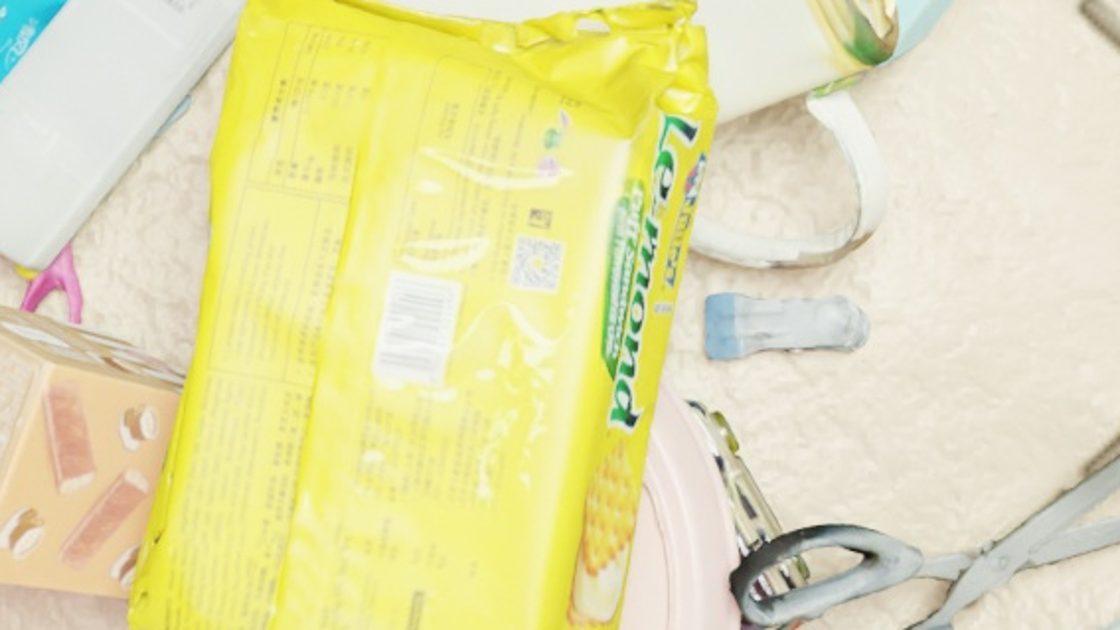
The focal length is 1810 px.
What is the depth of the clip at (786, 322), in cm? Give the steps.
Endpoints: (704, 326), (868, 326)
True size ≈ 5.7 cm
Size in the image = 868 - 704 = 164 px
Depth = focal length * true size / size in the image = 1810 * 5.7 / 164 = 62.9 cm
